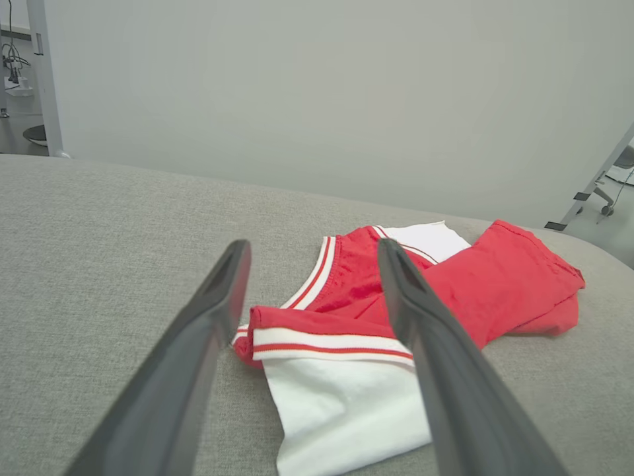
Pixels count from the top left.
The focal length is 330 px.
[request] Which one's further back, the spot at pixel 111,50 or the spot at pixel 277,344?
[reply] Out of the spot at pixel 111,50 and the spot at pixel 277,344, the one further from the camera is the spot at pixel 111,50.
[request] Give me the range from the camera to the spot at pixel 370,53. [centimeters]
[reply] Looking through the camera, the spot at pixel 370,53 is about 56.6cm away.
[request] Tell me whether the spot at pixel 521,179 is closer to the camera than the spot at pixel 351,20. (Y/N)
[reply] N.
